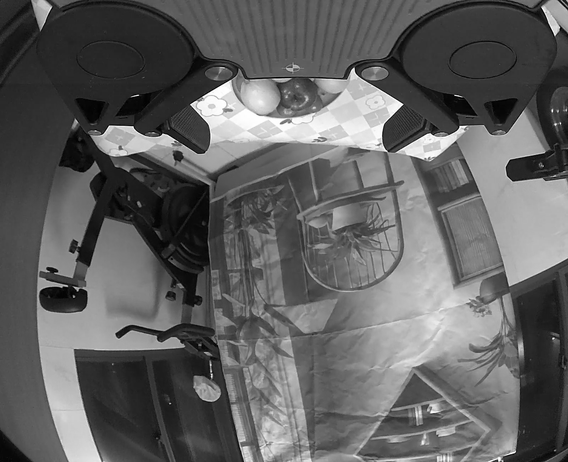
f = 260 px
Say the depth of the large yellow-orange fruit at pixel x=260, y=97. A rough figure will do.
Approximately 36 cm.
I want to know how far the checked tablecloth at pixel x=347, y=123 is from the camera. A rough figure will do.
Approximately 56 cm.
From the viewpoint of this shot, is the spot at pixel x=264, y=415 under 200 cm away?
Yes.
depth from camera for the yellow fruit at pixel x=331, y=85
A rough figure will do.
Approximately 38 cm.
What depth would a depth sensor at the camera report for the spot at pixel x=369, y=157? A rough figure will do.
Approximately 107 cm.
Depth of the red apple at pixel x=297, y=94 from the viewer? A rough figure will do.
Approximately 39 cm.
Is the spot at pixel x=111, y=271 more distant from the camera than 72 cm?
Yes.
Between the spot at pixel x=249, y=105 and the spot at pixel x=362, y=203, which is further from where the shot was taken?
The spot at pixel x=362, y=203.
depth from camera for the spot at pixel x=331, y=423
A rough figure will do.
Approximately 81 cm.
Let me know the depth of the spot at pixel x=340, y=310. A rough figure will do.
Approximately 95 cm.
